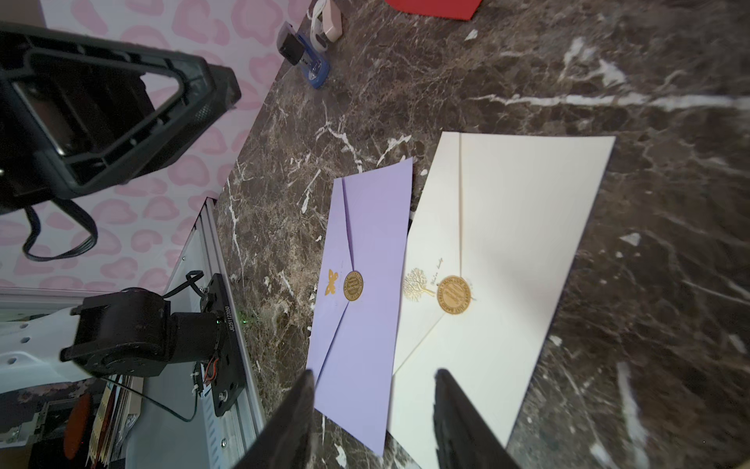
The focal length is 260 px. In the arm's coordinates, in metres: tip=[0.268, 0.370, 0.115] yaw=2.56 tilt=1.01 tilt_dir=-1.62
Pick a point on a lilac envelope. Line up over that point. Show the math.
Lilac envelope: at (352, 339)
Going straight down, the gripper lands at: (473, 366)
Offset right in the picture ~ -0.108 m
Offset up in the picture ~ 0.014 m
Picture right, in the arm's axes = (cos(yaw), sin(yaw)) = (cos(2.56), sin(2.56)) = (-0.836, 0.549)
Picture up, in the arm's axes = (-sin(yaw), cos(yaw)) = (-0.549, -0.836)
Move = offset right * picture right + offset up * picture up = -0.108 * (-0.836, 0.549) + 0.014 * (-0.549, -0.836) = (0.083, -0.071) m
Goal = tip + move = (0.268, 0.370) + (0.083, -0.071) = (0.351, 0.299) m
Length of the move = sqrt(0.083**2 + (-0.071)**2) = 0.109 m
Lined up before moving (within 0.02 m)? 0.109 >= 0.02, so no
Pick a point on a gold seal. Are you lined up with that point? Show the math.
Gold seal: at (454, 292)
Going straight down, the gripper lands at: (473, 366)
Offset right in the picture ~ -0.007 m
Offset up in the picture ~ 0.044 m
Picture right, in the arm's axes = (cos(yaw), sin(yaw)) = (cos(2.56), sin(2.56)) = (-0.836, 0.549)
Picture up, in the arm's axes = (-sin(yaw), cos(yaw)) = (-0.549, -0.836)
Move = offset right * picture right + offset up * picture up = -0.007 * (-0.836, 0.549) + 0.044 * (-0.549, -0.836) = (-0.018, -0.041) m
Goal = tip + move = (0.268, 0.370) + (-0.018, -0.041) = (0.250, 0.329) m
Length of the move = sqrt((-0.018)**2 + (-0.041)**2) = 0.045 m
Lined up (within 0.02 m)? 0.045 >= 0.02, so no
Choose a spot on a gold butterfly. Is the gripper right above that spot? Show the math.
Gold butterfly: at (332, 274)
Going straight down, the gripper lands at: (473, 366)
Offset right in the picture ~ -0.137 m
Offset up in the picture ~ 0.073 m
Picture right, in the arm's axes = (cos(yaw), sin(yaw)) = (cos(2.56), sin(2.56)) = (-0.836, 0.549)
Picture up, in the arm's axes = (-sin(yaw), cos(yaw)) = (-0.549, -0.836)
Move = offset right * picture right + offset up * picture up = -0.137 * (-0.836, 0.549) + 0.073 * (-0.549, -0.836) = (0.074, -0.136) m
Goal = tip + move = (0.268, 0.370) + (0.074, -0.136) = (0.342, 0.234) m
Length of the move = sqrt(0.074**2 + (-0.136)**2) = 0.155 m
Lined up (within 0.02 m)? 0.155 >= 0.02, so no
